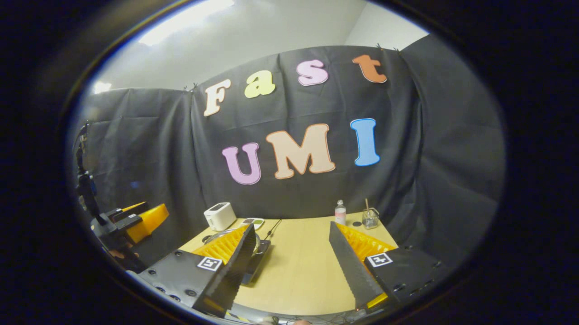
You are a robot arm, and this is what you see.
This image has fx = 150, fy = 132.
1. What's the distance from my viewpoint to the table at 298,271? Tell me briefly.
I'd estimate 17.3 in.
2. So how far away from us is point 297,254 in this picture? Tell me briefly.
About 22.1 in from the camera.
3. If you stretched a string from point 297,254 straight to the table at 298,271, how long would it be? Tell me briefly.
It's about 4.8 in.
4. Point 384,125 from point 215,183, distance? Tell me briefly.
About 48.0 in, straight-line.
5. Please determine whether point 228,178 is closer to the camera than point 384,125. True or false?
false
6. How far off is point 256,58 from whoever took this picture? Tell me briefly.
30.1 in.
